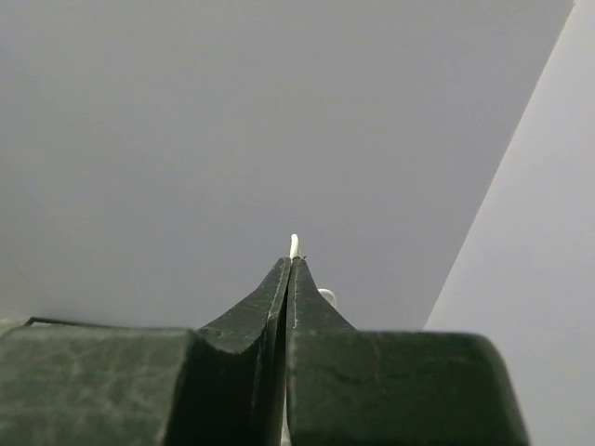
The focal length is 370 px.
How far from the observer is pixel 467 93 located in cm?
63.8

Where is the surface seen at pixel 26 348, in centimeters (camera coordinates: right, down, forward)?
(-2.5, 1.2, 3.3)

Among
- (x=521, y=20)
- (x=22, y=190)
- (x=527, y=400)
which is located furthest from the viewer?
(x=22, y=190)

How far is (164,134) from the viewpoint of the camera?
2.203 feet

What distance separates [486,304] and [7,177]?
0.941 meters

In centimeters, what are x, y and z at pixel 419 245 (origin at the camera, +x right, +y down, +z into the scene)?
(24.3, 5.2, 77.4)

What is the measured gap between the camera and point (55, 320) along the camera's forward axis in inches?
33.59

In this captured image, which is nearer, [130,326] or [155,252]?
[155,252]

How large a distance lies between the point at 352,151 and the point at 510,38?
1.042 feet

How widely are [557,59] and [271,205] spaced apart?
0.555 m

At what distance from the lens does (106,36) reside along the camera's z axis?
0.596 meters

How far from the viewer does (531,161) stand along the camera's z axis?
23.96 inches

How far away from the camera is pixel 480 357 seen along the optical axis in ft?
0.106

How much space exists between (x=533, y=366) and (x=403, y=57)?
52.0cm

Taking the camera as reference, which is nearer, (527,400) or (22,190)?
(527,400)

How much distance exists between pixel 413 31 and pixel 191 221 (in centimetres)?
54.0

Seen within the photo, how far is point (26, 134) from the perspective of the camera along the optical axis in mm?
672

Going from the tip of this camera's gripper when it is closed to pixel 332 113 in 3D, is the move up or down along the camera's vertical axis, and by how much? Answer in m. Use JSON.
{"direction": "up", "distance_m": 0.211}

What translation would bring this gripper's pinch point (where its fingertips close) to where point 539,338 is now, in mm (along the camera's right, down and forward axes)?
(342, 150, 368)

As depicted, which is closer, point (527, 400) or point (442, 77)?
point (527, 400)

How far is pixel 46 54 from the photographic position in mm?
610

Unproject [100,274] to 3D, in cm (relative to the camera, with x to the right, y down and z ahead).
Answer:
(-45.4, 11.9, 80.7)

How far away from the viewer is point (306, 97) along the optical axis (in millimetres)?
641

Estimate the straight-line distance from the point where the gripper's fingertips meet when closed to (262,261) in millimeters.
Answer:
652

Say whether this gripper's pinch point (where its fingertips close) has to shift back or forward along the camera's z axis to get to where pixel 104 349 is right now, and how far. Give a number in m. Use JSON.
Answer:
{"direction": "back", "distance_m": 0.117}

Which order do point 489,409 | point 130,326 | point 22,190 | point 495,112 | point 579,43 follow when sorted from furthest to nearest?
point 130,326 → point 22,190 → point 495,112 → point 579,43 → point 489,409

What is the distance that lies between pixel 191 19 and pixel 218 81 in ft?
0.328
